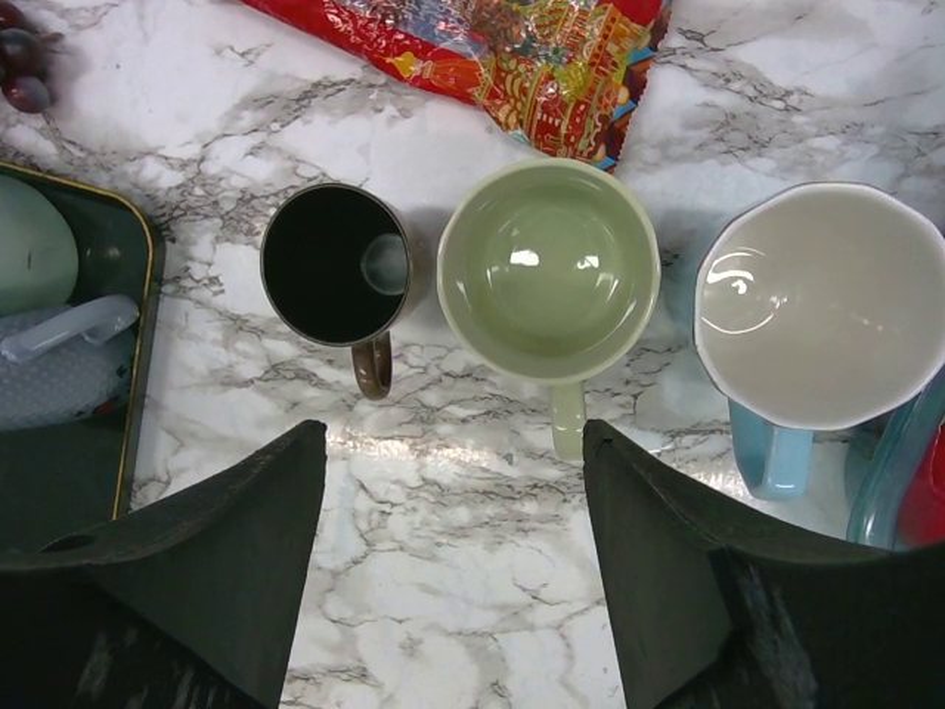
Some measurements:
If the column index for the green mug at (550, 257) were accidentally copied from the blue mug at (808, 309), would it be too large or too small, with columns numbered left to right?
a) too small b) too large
b)
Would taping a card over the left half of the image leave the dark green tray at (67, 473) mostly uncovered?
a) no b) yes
a)
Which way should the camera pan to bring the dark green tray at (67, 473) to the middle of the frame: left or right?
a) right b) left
b)
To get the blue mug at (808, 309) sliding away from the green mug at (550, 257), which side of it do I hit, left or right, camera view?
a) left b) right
a)
